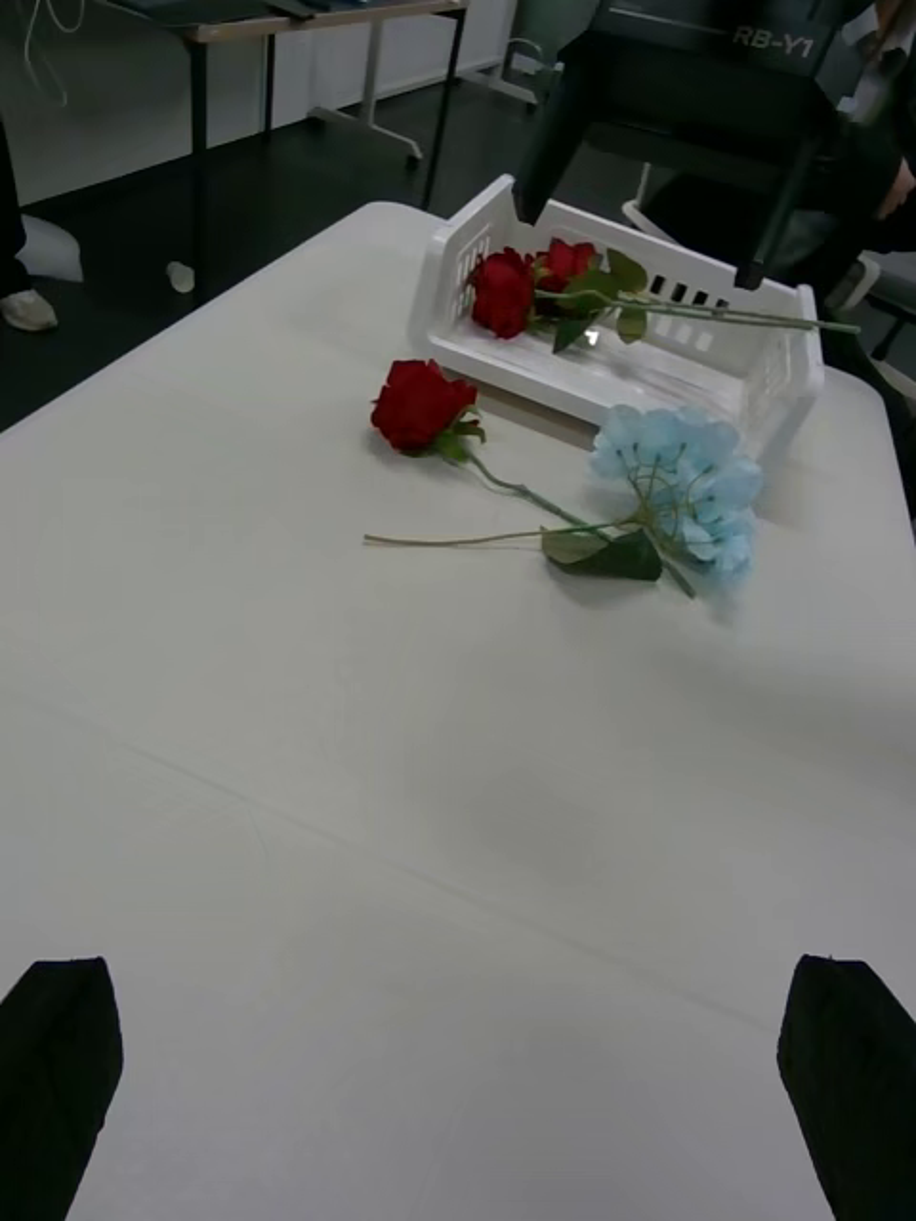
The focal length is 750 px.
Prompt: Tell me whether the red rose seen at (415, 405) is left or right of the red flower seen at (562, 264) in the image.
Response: left

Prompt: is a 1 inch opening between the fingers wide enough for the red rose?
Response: no

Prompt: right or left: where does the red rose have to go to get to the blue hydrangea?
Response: right

